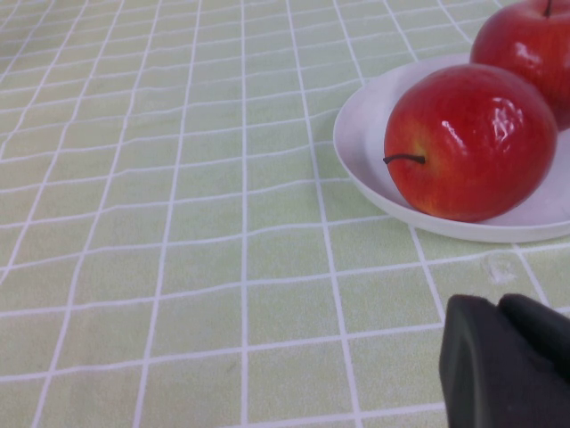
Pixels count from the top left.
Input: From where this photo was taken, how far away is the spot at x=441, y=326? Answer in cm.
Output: 25.4
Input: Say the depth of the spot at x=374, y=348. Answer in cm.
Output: 25.1
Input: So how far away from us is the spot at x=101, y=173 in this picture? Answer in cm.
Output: 39.3
